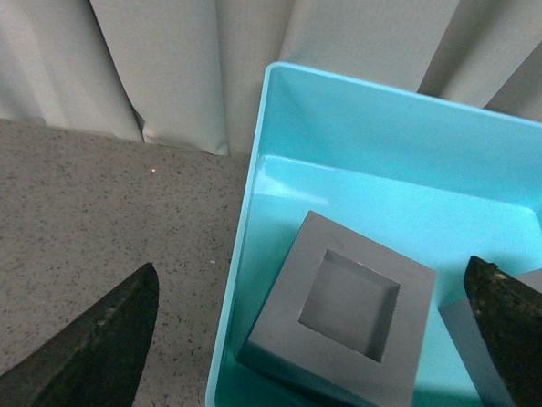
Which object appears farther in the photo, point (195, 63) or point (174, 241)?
point (174, 241)

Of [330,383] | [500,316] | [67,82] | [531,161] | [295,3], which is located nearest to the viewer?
[500,316]

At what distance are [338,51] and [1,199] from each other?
11.29 inches

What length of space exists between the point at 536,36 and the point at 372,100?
11.0 cm

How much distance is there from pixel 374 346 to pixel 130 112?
0.263 meters

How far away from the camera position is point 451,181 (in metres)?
0.365

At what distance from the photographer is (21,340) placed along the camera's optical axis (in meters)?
0.240

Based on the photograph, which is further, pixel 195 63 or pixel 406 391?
pixel 195 63

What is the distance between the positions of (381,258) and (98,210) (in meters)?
0.226

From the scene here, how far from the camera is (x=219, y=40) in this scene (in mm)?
260

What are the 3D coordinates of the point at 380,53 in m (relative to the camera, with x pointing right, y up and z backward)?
(0.078, 0.107, -0.258)

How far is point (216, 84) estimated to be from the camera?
0.940 ft

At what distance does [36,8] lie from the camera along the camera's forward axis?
0.241 meters

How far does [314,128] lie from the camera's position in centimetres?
32.1

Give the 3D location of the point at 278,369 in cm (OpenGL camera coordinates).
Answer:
(0.4, -9.0, -19.6)

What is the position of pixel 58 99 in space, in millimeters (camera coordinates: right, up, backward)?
(-184, 90, -315)

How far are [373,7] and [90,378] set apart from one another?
244 millimetres

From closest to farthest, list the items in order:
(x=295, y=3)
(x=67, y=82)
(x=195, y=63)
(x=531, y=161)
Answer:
1. (x=295, y=3)
2. (x=195, y=63)
3. (x=67, y=82)
4. (x=531, y=161)

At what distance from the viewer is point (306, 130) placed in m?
0.323

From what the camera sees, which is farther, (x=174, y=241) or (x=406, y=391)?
(x=174, y=241)

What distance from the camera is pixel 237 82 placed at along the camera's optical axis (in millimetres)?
293

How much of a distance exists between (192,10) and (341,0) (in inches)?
3.66

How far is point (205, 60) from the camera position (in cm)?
26.2
